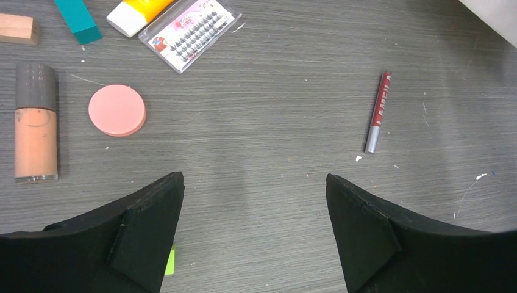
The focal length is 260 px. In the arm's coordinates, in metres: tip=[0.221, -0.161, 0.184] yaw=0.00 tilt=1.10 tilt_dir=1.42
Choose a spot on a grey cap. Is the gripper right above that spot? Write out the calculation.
Grey cap: pixel (36, 85)
Spot straight below the gripper: (214, 191)
Gap right in the picture ≈ -0.178 m
Gap up in the picture ≈ 0.097 m
Picture right, in the arm's axes = (cos(yaw), sin(yaw)) = (cos(0.00), sin(0.00)) = (1.000, 0.000)
Picture up, in the arm's axes = (-sin(yaw), cos(yaw)) = (0.000, 1.000)
Move = gap right · picture right + gap up · picture up = -0.178 · (1.000, 0.000) + 0.097 · (0.000, 1.000) = (-0.178, 0.097) m
New position = tip + move = (0.221, -0.161) + (-0.178, 0.097) = (0.043, -0.064) m
Length of the move = √((-0.178)² + 0.097²) = 0.203 m
Lined up (within 0.02 m)? 0.203 ≥ 0.02, so no
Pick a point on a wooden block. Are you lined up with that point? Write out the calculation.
Wooden block: pixel (18, 27)
Spot straight below the gripper: (214, 191)
Gap right in the picture ≈ -0.206 m
Gap up in the picture ≈ 0.161 m
Picture right, in the arm's axes = (cos(yaw), sin(yaw)) = (cos(0.00), sin(0.00)) = (1.000, 0.000)
Picture up, in the arm's axes = (-sin(yaw), cos(yaw)) = (0.000, 1.000)
Move = gap right · picture right + gap up · picture up = -0.206 · (1.000, 0.000) + 0.161 · (0.000, 1.000) = (-0.206, 0.161) m
New position = tip + move = (0.221, -0.161) + (-0.206, 0.161) = (0.015, 0.000) m
Length of the move = √((-0.206)² + 0.161²) = 0.261 m
Lined up (within 0.02 m)? 0.261 ≥ 0.02, so no
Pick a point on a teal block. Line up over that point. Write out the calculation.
Teal block: pixel (86, 30)
Spot straight below the gripper: (214, 191)
Gap right in the picture ≈ -0.144 m
Gap up in the picture ≈ 0.164 m
Picture right, in the arm's axes = (cos(yaw), sin(yaw)) = (cos(0.00), sin(0.00)) = (1.000, 0.000)
Picture up, in the arm's axes = (-sin(yaw), cos(yaw)) = (0.000, 1.000)
Move = gap right · picture right + gap up · picture up = -0.144 · (1.000, 0.000) + 0.164 · (0.000, 1.000) = (-0.144, 0.164) m
New position = tip + move = (0.221, -0.161) + (-0.144, 0.164) = (0.077, 0.003) m
Length of the move = √((-0.144)² + 0.164²) = 0.218 m
Lined up to begin with (within 0.02 m)? 0.218 ≥ 0.02, so no
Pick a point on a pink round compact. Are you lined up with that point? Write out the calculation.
Pink round compact: pixel (117, 106)
Spot straight below the gripper: (214, 191)
Gap right in the picture ≈ -0.108 m
Gap up in the picture ≈ 0.086 m
Picture right, in the arm's axes = (cos(yaw), sin(yaw)) = (cos(0.00), sin(0.00)) = (1.000, 0.000)
Picture up, in the arm's axes = (-sin(yaw), cos(yaw)) = (0.000, 1.000)
Move = gap right · picture right + gap up · picture up = -0.108 · (1.000, 0.000) + 0.086 · (0.000, 1.000) = (-0.108, 0.086) m
New position = tip + move = (0.221, -0.161) + (-0.108, 0.086) = (0.113, -0.075) m
Length of the move = √((-0.108)² + 0.086²) = 0.138 m
Lined up (within 0.02 m)? 0.138 ≥ 0.02, so no
